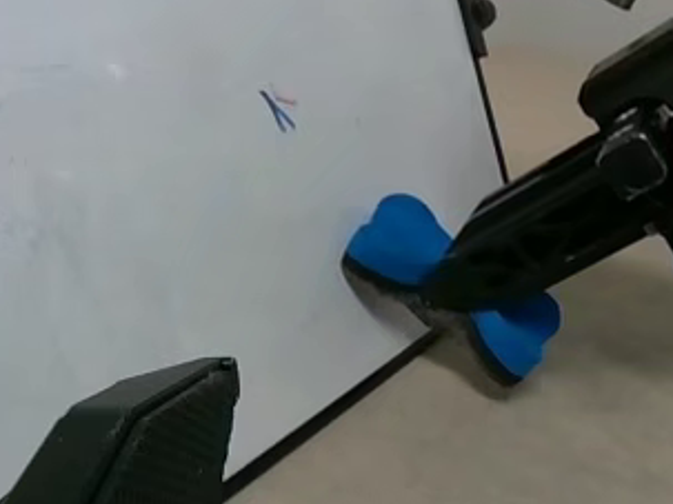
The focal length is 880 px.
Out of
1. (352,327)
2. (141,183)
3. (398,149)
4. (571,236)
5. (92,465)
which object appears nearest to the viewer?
(92,465)

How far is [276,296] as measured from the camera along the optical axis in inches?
9.39

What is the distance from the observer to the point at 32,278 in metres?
0.187

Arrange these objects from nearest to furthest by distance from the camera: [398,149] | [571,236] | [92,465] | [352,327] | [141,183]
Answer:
1. [92,465]
2. [141,183]
3. [571,236]
4. [352,327]
5. [398,149]

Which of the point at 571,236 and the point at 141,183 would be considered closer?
the point at 141,183

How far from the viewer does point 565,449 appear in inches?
9.38

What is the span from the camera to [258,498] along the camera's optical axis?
21.9cm

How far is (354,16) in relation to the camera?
0.277 meters

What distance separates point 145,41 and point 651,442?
6.76 inches

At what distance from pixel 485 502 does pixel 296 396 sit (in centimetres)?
5.9

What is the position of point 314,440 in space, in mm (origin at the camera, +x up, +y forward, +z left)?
(-52, 241, 6)

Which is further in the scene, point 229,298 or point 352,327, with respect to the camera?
point 352,327

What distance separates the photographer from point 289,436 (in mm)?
237

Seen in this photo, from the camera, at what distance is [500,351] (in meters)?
0.250

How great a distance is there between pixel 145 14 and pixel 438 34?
12.7 cm

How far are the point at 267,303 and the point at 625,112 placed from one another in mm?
104

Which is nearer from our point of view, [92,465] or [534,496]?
[92,465]

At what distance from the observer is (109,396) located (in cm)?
8.8

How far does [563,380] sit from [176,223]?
0.131m

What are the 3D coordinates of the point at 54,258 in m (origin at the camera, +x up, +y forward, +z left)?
(-0.002, 0.191, 0.059)

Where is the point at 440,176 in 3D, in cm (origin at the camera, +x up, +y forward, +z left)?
(2.6, 30.4, -3.6)

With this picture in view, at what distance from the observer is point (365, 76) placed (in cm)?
27.9

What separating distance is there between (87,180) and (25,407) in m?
0.051
